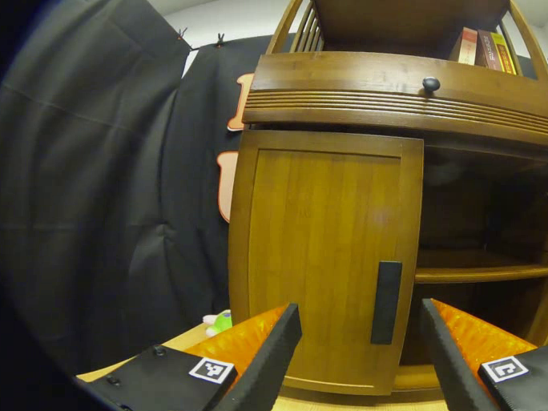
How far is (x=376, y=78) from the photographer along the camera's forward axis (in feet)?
1.032

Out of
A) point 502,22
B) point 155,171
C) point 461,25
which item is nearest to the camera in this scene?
point 502,22

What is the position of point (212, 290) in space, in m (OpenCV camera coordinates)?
(-0.294, 0.416, 1.067)

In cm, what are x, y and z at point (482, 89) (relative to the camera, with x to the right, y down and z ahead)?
(30.0, -20.6, 25.3)

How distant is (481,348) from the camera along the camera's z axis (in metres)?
0.065

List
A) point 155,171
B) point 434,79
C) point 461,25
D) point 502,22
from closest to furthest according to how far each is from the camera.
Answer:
point 434,79 → point 502,22 → point 461,25 → point 155,171

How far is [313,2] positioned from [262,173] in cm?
64.2

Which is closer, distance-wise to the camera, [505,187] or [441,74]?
[441,74]

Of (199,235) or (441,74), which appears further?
(199,235)

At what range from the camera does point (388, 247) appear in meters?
0.320

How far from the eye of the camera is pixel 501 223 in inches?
16.80

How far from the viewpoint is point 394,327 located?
1.004 feet

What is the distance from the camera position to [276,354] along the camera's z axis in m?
0.108

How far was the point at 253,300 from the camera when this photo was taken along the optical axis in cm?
38.9

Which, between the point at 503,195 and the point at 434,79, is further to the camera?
the point at 503,195

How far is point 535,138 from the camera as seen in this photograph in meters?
0.217

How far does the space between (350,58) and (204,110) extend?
83.6 centimetres

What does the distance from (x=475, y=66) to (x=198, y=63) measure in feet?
3.850

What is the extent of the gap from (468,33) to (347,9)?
1.208 feet

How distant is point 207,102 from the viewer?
3.366 ft

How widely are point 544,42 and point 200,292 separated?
218.5cm

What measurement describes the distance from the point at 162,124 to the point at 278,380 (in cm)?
110.6

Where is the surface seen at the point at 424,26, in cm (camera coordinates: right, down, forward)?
(39.8, -63.4, 49.8)
